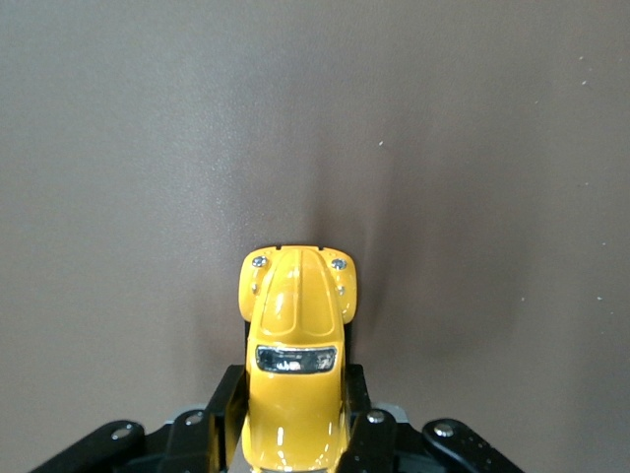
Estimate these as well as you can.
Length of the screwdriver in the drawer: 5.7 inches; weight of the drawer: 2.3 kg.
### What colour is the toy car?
Bright yellow.

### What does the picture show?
A toy car sits between the black jaws of a gripper above a plain, flat surface with a few small specks on it.

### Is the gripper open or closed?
The gripper is closed around the toy car.

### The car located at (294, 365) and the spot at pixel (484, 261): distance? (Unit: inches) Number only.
3.7

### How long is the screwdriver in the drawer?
5.7 inches.

